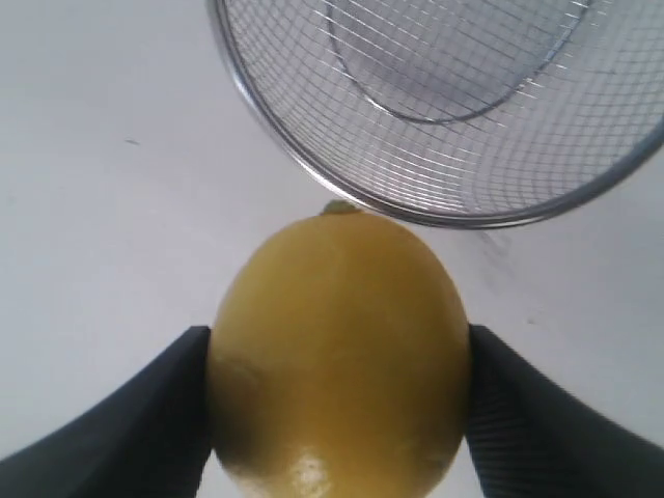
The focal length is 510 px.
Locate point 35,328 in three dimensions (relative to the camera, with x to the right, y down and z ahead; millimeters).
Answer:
(-133, 46, 233)

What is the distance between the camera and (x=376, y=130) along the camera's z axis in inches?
9.58

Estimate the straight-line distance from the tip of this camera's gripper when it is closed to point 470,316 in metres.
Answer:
0.144

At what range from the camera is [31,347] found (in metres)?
0.232

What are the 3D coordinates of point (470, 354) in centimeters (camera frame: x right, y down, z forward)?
(2.8, 2.6, 10.4)

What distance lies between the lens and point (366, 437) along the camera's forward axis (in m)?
0.087

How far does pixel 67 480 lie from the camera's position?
6.1 cm

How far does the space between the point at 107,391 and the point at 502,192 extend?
0.206 meters

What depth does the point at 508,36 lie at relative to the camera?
24.7 centimetres

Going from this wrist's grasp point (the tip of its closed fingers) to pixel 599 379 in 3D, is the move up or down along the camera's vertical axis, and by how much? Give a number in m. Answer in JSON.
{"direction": "down", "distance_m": 0.042}

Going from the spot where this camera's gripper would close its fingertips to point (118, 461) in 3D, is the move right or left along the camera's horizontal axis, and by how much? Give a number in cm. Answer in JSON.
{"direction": "left", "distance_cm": 2.9}

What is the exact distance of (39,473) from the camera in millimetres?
63

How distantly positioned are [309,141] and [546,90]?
0.117 m

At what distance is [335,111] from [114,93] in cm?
10.3

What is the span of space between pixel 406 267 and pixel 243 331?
0.033 meters

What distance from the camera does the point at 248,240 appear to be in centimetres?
24.0

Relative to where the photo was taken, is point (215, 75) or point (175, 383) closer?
point (175, 383)

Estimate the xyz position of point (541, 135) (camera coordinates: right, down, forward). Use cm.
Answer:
(10.2, -4.4, 25.0)

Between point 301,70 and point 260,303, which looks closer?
point 260,303

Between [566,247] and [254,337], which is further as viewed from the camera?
[566,247]

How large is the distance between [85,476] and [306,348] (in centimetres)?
3.8

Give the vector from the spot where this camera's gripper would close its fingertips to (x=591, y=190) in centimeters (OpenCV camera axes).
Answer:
(9.6, -4.5, 7.2)

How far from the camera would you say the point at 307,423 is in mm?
87

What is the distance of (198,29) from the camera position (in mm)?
242

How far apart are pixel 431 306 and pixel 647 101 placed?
0.223 meters
